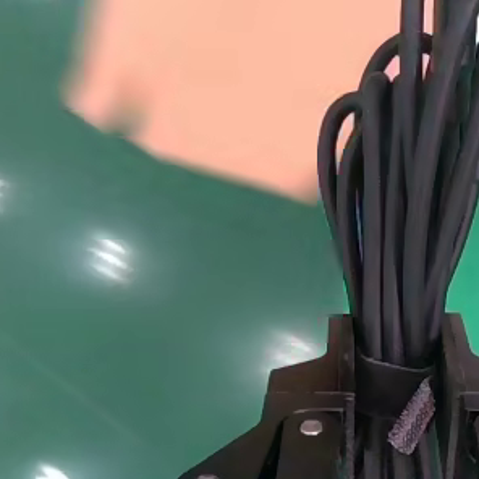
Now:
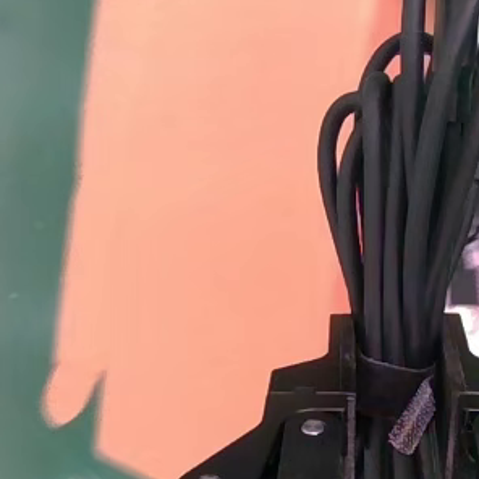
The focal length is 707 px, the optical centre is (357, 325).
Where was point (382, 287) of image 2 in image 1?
on the gripper
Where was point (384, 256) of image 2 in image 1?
on the gripper
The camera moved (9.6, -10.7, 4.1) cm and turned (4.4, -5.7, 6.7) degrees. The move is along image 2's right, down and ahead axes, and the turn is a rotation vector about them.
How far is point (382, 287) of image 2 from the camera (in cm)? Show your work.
Match in image 1: it moves with the camera, so can't triangulate
Estimated depth ≈ 14.9 cm
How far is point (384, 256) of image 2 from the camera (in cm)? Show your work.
Match in image 1: it moves with the camera, so can't triangulate
Estimated depth ≈ 14.7 cm
